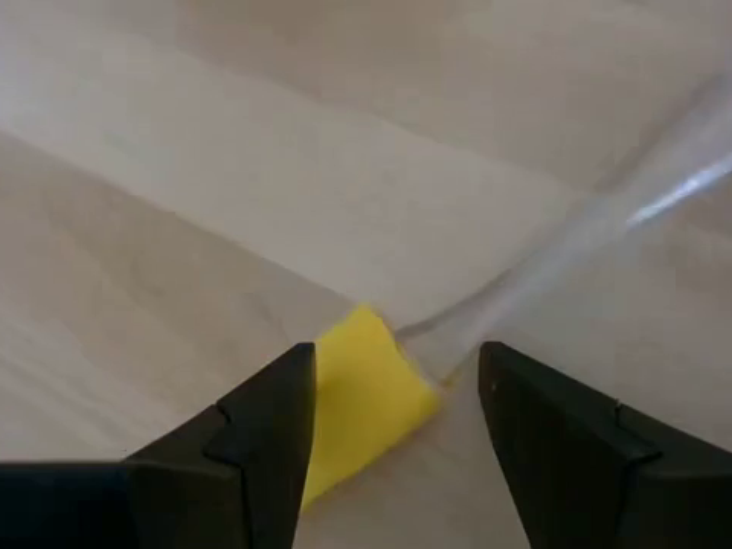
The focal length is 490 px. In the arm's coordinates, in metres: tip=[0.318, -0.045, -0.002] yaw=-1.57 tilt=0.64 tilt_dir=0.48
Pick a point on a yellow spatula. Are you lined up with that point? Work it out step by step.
Yellow spatula: at (369, 400)
Going straight down, the gripper lands at: (400, 361)
Offset right in the picture ≈ -0.007 m
Offset up in the picture ≈ -0.009 m
Picture right, in the arm's axes = (cos(yaw), sin(yaw)) = (cos(-1.57), sin(-1.57)) = (0.001, -1.000)
Picture up, in the arm's axes = (-sin(yaw), cos(yaw)) = (1.000, 0.001)
Move = offset right × picture right + offset up × picture up = -0.007 × (0.001, -1.000) + (-0.009) × (1.000, 0.001) = (-0.009, 0.007) m
New position = tip + move = (0.318, -0.045) + (-0.009, 0.007) = (0.309, -0.038) m
Length of the move = √((-0.009)² + 0.007²) = 0.011 m
Lined up (within 0.02 m)? 0.011 < 0.02, so yes
